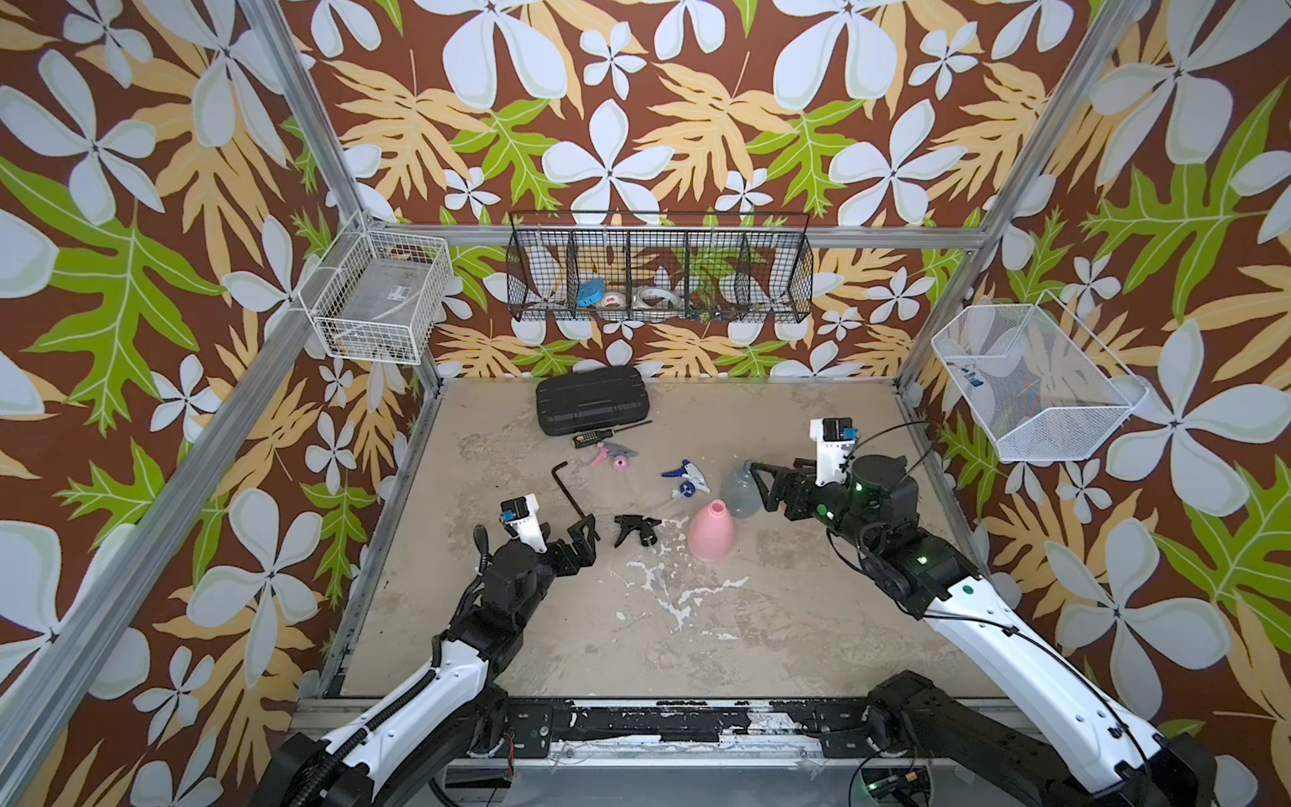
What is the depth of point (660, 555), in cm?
94.2
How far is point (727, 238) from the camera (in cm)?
94.1
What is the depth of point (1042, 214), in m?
0.847
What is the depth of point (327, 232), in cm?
86.0
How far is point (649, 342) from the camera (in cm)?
119.2
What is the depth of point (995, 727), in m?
0.559
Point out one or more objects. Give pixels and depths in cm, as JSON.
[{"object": "pink grey spray nozzle", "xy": [620, 455], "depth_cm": 106.8}, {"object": "black yellow screwdriver", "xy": [591, 438], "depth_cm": 109.7}, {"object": "black plastic tool case", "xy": [598, 398], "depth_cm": 111.4}, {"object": "white tape roll", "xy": [658, 296], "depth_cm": 100.6}, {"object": "blue tape roll", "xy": [591, 293], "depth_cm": 96.9}]
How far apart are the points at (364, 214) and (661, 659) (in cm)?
96.3
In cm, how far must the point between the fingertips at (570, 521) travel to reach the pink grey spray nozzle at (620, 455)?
25.7
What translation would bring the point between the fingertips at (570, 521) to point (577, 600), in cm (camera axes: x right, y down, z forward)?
0.4, 15.8, 6.3
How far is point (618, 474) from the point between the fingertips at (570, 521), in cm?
22.5
